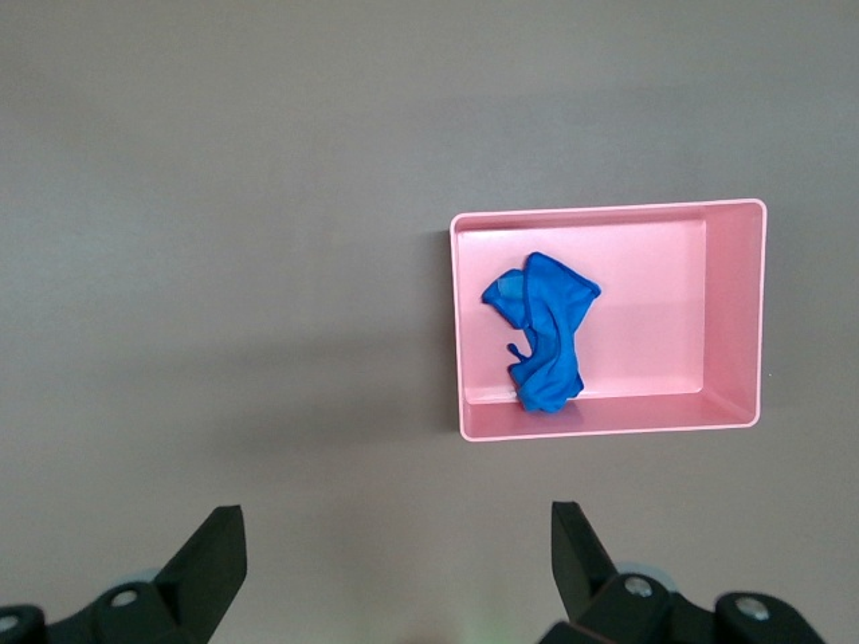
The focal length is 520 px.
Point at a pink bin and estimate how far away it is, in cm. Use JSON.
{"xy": [740, 310], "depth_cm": 57.3}
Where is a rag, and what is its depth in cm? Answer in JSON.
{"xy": [542, 328], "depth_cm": 60.9}
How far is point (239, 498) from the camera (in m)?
0.676
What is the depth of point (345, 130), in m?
0.609
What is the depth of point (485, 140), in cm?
60.9
